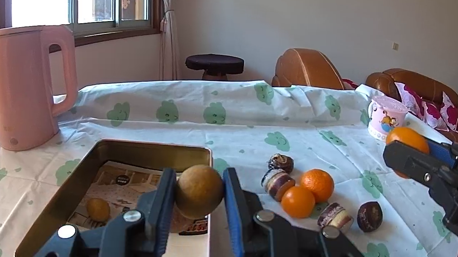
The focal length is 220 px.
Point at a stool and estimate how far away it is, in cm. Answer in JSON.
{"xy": [214, 64], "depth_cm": 203.6}
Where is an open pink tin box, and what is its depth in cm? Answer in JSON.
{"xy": [152, 148], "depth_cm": 27.0}
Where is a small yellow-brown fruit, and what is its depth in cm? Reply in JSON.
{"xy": [99, 209], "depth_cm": 19.4}
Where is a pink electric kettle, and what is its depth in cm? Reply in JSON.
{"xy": [26, 89], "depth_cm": 28.5}
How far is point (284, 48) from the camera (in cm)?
231.9
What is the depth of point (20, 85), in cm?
27.4
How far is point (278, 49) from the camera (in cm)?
233.6
